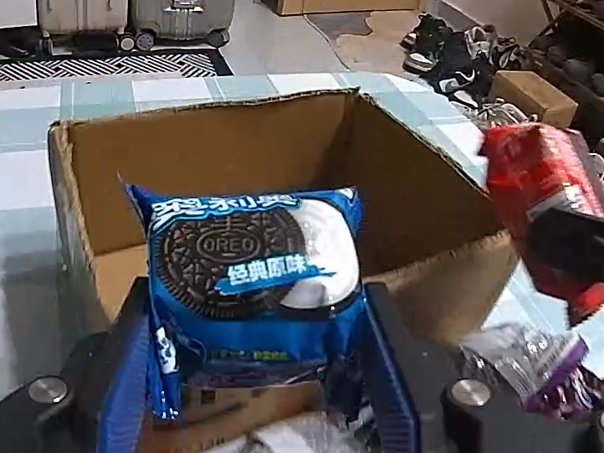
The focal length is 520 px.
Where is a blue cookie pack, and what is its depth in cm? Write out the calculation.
Position in the image: (254, 282)
Edges: (151, 302), (360, 280)
Size in the image = √((360 - 151)² + (302 - 280)²) = 210 px
Physical size ≈ 4.5 cm
Distance = focal length · physical size / size in the image = 520 · 4.5 / 210 = 11.1 cm
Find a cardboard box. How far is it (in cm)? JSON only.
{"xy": [528, 93], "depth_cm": 136.5}
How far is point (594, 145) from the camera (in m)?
1.355
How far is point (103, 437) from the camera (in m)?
0.069
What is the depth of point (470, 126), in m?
0.528
